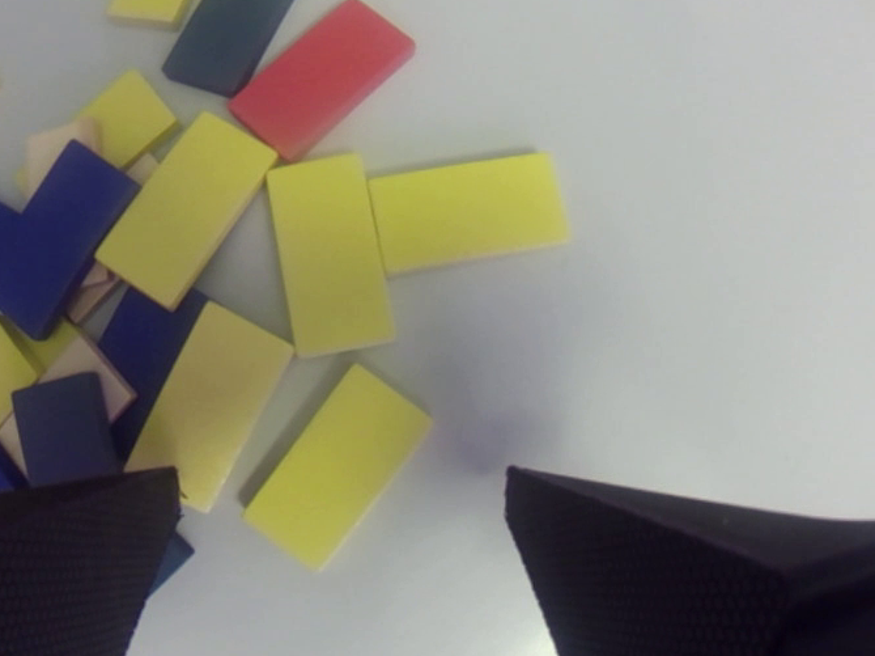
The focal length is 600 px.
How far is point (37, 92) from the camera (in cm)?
13.9
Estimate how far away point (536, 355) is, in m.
0.127
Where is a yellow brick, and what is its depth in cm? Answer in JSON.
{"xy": [364, 434], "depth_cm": 12.4}
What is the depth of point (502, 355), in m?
0.128
